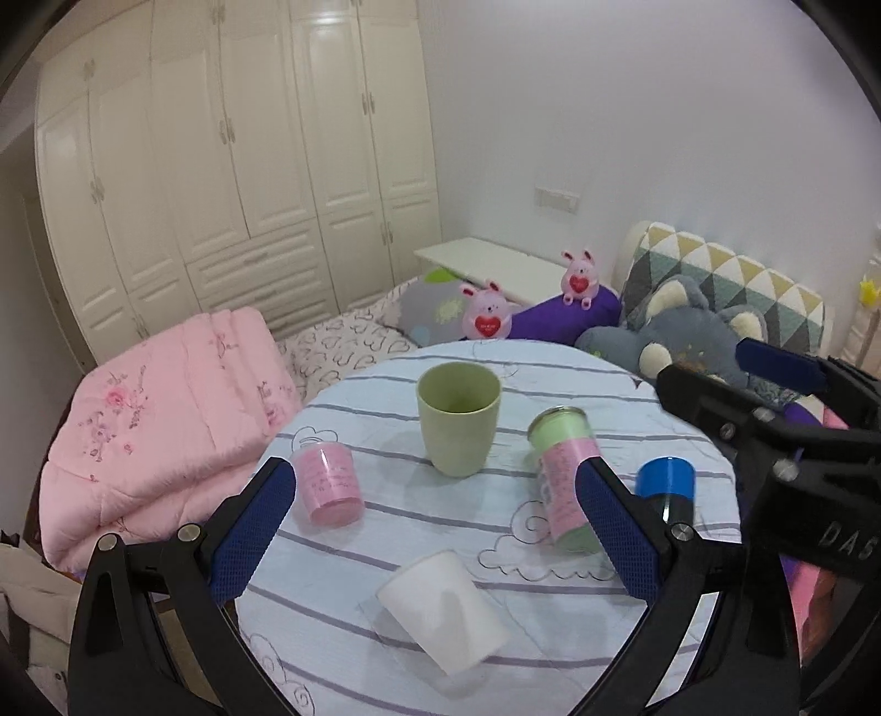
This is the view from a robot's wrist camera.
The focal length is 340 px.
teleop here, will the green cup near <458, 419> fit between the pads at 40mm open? no
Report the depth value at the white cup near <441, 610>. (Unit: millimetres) approx. 182mm
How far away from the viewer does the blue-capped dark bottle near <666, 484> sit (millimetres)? approx. 230mm
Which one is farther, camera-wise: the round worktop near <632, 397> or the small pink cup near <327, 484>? the round worktop
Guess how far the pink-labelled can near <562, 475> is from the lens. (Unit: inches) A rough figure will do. approx. 10in
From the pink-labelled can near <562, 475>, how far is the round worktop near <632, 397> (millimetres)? approx. 214mm
